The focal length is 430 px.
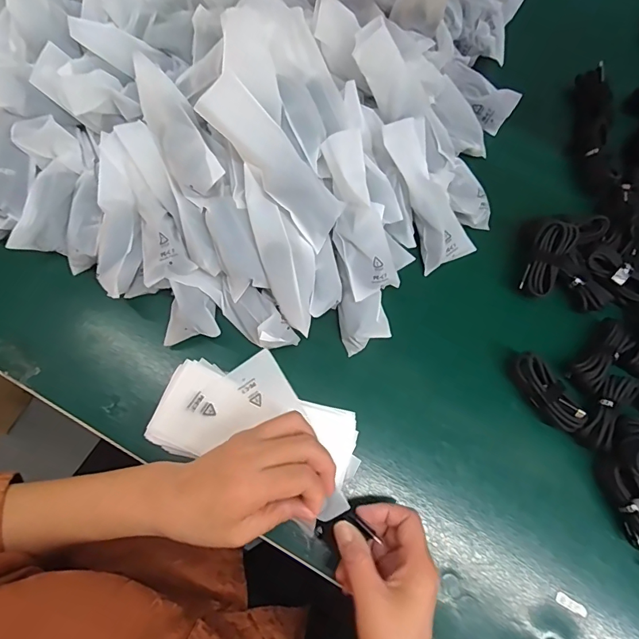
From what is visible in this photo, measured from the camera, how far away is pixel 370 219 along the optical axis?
383 mm

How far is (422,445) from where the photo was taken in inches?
15.76

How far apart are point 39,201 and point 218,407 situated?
0.867ft

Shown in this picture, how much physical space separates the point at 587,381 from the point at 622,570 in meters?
0.170

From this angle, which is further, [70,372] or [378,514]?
[70,372]

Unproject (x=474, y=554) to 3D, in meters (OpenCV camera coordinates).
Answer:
(0.138, 0.209, 0.371)

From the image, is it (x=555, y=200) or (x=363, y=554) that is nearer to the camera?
(x=363, y=554)

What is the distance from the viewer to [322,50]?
0.401 meters

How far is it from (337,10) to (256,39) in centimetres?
9.3

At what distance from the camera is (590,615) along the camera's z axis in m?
0.360

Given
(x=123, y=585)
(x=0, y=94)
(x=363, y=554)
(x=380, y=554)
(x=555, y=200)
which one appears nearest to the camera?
(x=123, y=585)

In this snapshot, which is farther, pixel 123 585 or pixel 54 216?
pixel 54 216

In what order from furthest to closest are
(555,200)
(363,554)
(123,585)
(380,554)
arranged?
(555,200) → (380,554) → (363,554) → (123,585)

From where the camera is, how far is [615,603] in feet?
1.189

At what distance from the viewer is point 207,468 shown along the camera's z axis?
1.021 ft

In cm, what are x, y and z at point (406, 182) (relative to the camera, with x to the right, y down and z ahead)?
(8.6, -13.4, 42.1)

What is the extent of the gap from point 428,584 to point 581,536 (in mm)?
175

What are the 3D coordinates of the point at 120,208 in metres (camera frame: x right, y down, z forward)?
(-0.186, -0.103, 0.405)

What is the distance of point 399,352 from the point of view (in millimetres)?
425

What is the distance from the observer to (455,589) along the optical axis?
0.362 metres

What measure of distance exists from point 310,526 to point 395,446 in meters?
0.111

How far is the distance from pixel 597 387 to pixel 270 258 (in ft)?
1.082

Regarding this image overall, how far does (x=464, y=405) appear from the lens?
1.360ft
